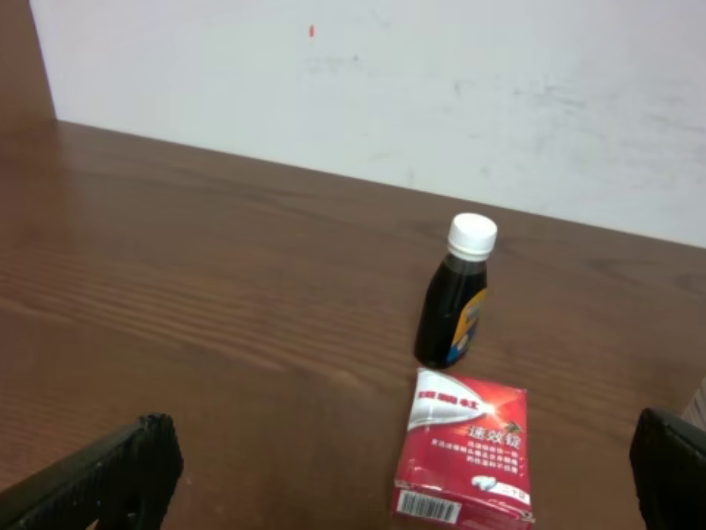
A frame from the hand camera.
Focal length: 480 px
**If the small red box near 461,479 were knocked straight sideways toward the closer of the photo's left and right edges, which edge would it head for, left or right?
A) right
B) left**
A) right

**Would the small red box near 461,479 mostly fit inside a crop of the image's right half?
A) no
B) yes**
B) yes

